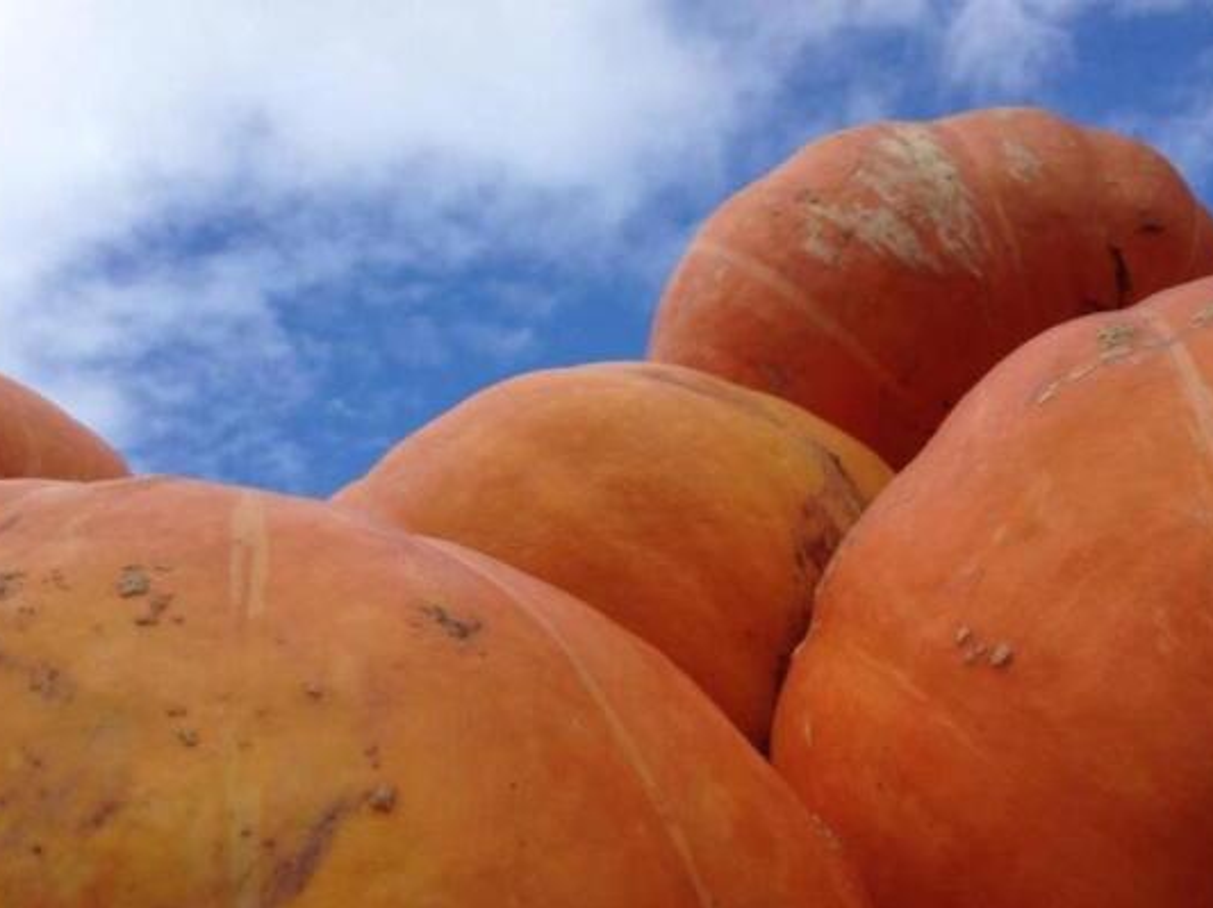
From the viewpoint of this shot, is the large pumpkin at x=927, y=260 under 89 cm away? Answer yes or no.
no
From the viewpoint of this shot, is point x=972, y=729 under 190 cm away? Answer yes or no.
yes
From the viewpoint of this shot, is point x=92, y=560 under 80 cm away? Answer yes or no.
no
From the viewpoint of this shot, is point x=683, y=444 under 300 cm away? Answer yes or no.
yes
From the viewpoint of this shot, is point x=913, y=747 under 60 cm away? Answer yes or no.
no
